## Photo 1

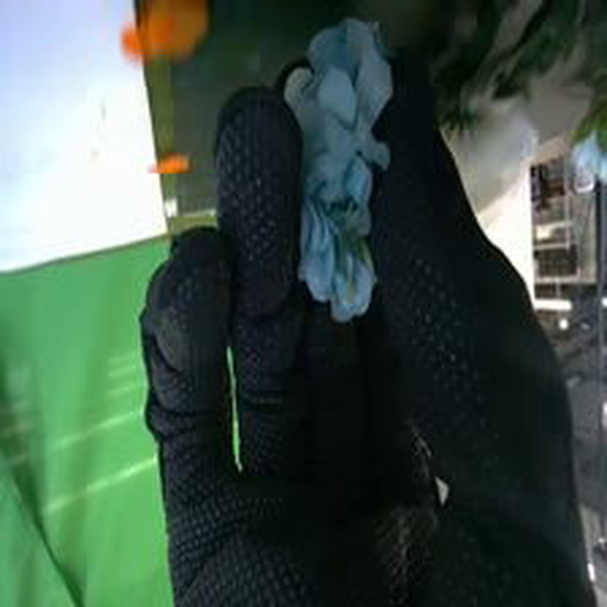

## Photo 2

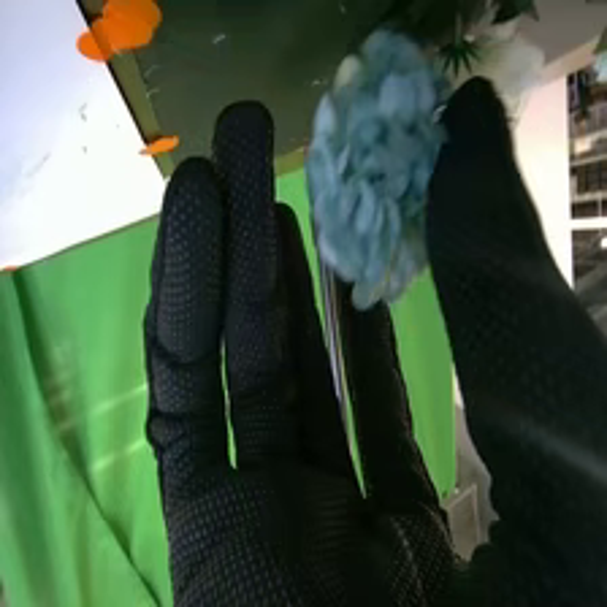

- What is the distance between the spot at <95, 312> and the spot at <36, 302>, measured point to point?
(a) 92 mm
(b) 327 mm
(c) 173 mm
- c
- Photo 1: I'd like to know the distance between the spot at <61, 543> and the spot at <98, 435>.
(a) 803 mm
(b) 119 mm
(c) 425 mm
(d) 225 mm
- d
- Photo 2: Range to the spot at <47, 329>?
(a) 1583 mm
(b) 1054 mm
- b
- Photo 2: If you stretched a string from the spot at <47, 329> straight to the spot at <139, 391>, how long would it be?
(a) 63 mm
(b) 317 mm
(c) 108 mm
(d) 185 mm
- b
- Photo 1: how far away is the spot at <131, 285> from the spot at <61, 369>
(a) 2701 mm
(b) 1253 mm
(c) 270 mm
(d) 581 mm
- c
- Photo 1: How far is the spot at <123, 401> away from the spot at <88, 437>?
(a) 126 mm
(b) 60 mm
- a
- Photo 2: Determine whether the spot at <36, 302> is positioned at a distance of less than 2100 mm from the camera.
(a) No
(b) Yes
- b
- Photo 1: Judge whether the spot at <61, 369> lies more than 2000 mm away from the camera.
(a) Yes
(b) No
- b
